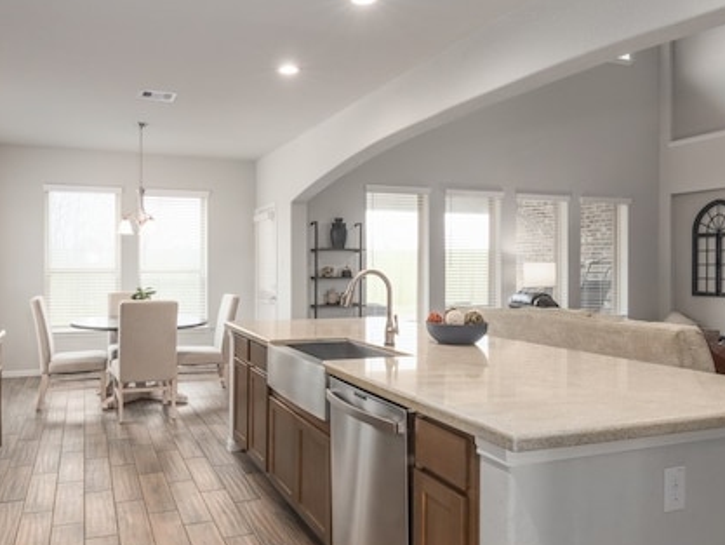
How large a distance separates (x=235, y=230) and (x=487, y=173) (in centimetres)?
321

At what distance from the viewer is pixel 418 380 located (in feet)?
7.22

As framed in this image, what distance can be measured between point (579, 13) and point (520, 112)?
5.27 m

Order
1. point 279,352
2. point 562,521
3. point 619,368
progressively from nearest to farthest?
point 562,521
point 619,368
point 279,352

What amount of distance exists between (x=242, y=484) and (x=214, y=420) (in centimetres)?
157

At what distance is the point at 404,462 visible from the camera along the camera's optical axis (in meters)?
2.00

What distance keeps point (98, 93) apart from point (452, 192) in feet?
14.4

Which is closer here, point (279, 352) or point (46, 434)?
point (279, 352)

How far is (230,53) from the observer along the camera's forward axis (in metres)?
4.15

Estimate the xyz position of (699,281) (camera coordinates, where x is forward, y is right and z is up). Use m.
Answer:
(8.87, 4.40, -0.13)

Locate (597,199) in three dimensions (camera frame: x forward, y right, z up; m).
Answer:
(8.85, 3.08, 0.95)

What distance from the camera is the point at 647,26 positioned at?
293 cm

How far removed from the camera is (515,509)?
1.54 meters

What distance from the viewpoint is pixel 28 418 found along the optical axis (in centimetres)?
497

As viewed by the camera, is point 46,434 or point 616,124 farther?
point 616,124

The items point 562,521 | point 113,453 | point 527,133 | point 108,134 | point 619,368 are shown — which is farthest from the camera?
point 527,133

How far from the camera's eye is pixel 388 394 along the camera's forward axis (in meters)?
2.07

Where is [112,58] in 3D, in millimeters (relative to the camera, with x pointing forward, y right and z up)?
(4168, -1669, 1420)

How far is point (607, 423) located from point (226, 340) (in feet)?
14.3

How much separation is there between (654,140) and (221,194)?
6.00 meters

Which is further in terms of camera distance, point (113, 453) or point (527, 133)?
point (527, 133)

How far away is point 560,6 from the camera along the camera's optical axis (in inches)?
132

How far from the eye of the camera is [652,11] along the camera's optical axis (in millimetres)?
2911
